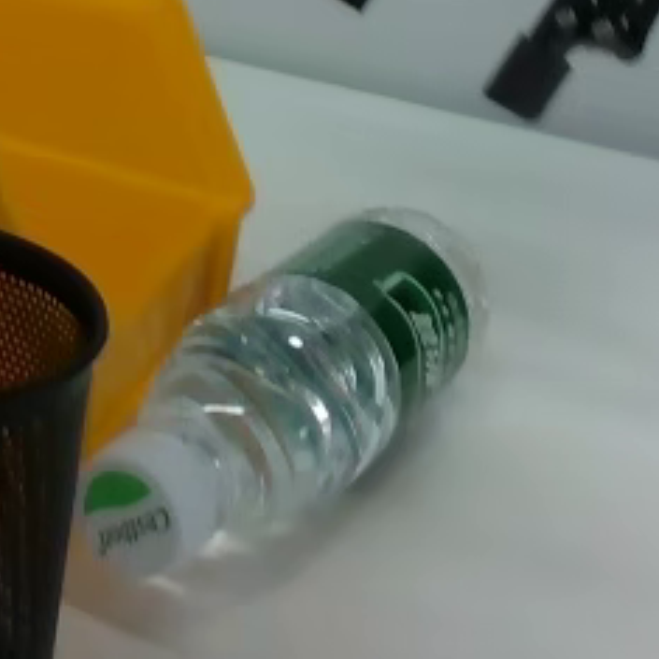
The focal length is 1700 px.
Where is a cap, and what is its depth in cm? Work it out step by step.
Position in the image: (147, 511)
Opposite edges: (148, 430), (148, 576)
Apparent size = 576 - 430 = 146 px
True size ≈ 3.4 cm
Depth = focal length · true size / apparent size = 1700 · 3.4 / 146 = 39.6 cm
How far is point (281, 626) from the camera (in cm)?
42.2
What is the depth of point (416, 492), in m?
0.489
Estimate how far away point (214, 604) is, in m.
0.427
